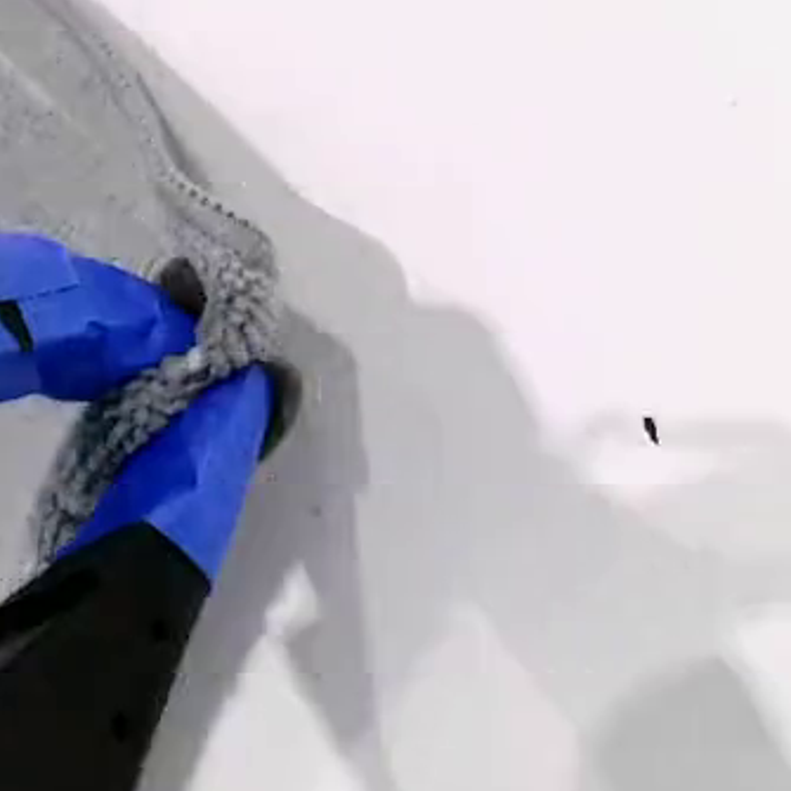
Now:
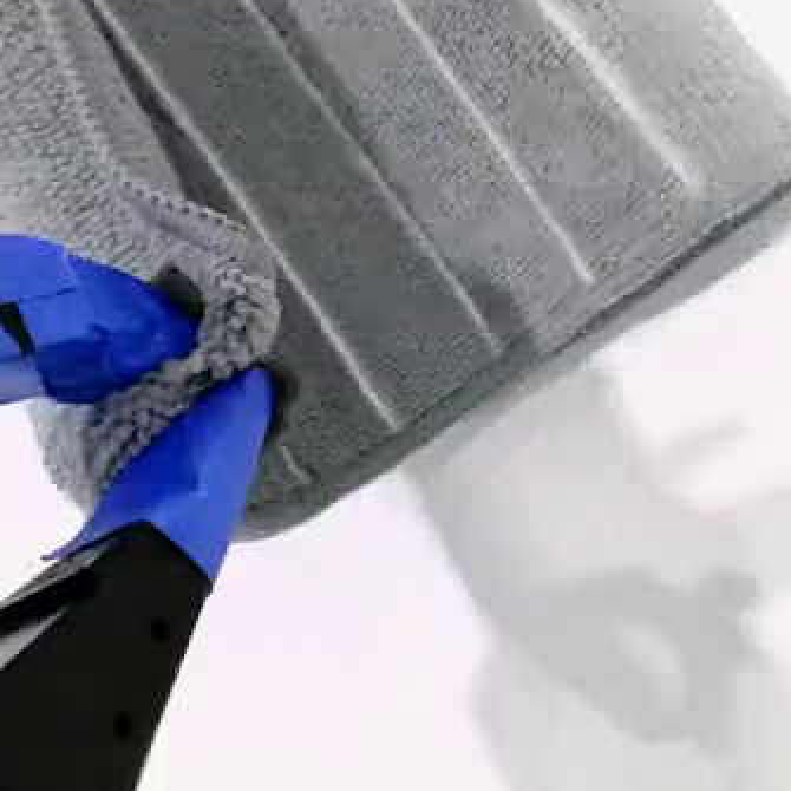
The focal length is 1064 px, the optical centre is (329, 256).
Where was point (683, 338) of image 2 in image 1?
out of view
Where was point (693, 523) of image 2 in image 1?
out of view
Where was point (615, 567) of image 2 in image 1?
out of view
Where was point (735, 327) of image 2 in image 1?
out of view
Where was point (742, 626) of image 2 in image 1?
out of view
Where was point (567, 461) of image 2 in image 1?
out of view
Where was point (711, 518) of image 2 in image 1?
out of view
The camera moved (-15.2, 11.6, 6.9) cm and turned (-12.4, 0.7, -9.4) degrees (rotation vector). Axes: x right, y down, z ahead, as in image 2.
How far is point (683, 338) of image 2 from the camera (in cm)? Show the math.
In image 1: out of view, so can't triangulate
Estimated depth ≈ 18.9 cm
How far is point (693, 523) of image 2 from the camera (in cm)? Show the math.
In image 1: out of view, so can't triangulate
Estimated depth ≈ 19.5 cm
